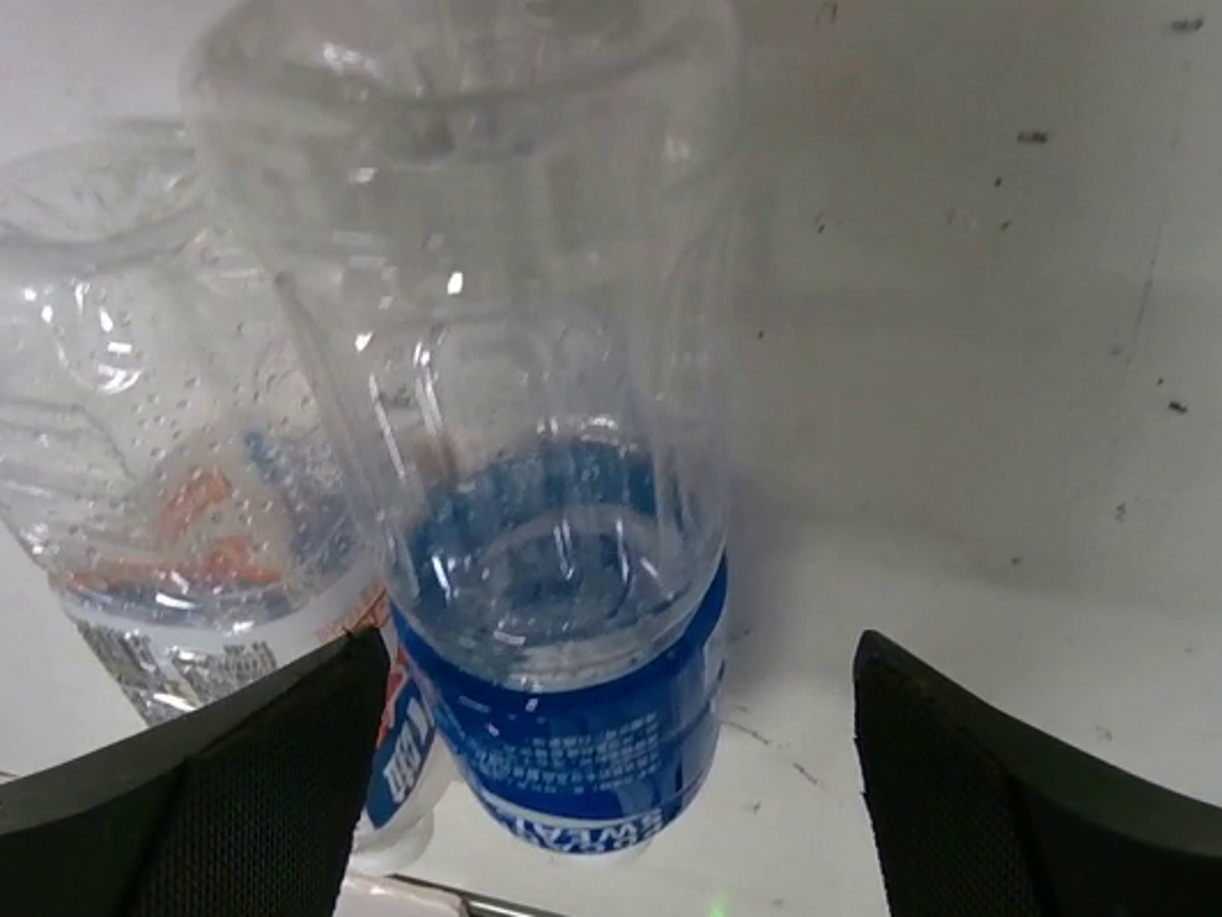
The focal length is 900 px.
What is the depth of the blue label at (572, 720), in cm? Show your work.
Actual size ≈ 5.2 cm
Endpoints: (447, 738), (715, 700)
Size in pixels = sqrt((715 - 447)^2 + (738 - 700)^2) = 271 px
Distance = focal length * actual size / size in pixels = 900 * 5.2 / 271 = 17.3 cm
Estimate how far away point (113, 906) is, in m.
0.074
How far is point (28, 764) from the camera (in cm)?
40.3
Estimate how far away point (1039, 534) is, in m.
0.179
